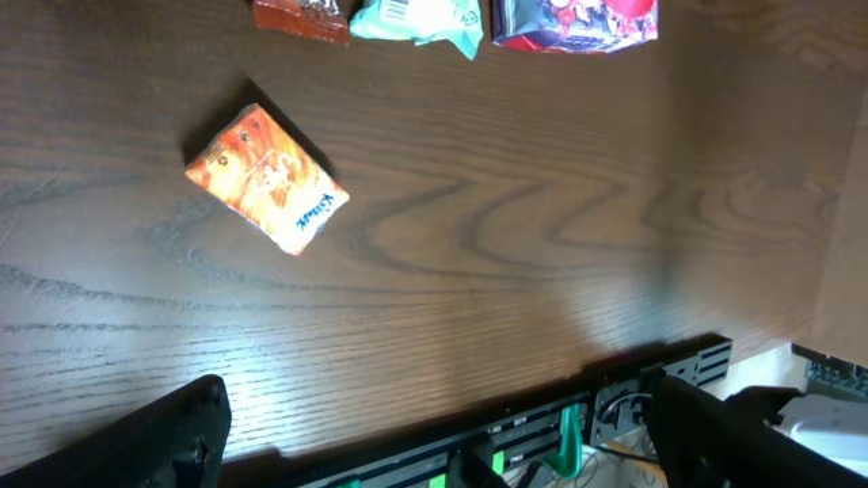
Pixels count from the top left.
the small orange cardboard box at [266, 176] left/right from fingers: left by 0.092 m
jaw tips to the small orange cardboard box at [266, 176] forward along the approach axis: 0.158 m
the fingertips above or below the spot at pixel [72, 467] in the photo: above
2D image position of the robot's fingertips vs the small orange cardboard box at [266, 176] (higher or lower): lower
